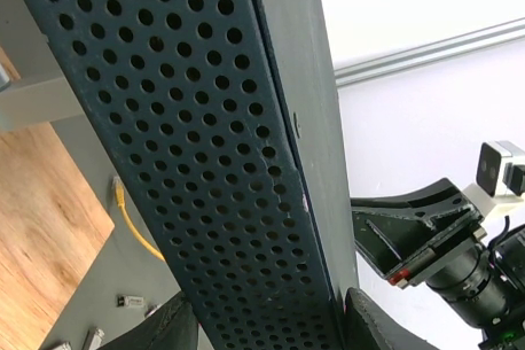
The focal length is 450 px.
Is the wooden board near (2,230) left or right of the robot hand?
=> left
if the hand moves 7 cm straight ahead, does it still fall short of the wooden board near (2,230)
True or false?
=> true
